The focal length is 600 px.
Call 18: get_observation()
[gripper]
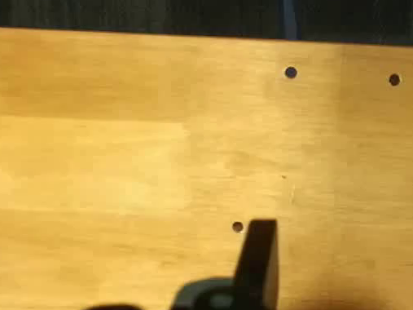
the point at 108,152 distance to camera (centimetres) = 50.2
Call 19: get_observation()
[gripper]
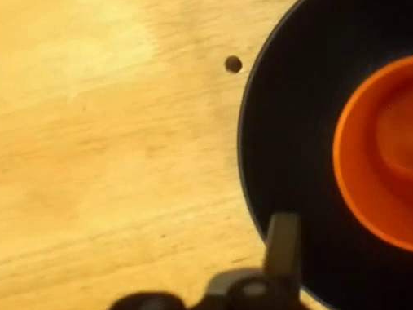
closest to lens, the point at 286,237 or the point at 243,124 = point at 286,237
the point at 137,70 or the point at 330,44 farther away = point at 137,70
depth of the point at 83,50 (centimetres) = 35.7
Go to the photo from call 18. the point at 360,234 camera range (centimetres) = 47.3
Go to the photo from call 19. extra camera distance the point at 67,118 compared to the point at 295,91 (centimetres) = 9.3
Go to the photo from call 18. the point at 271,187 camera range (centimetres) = 48.0
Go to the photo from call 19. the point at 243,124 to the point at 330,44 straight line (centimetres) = 5.6
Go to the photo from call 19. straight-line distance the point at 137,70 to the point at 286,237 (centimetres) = 22.4
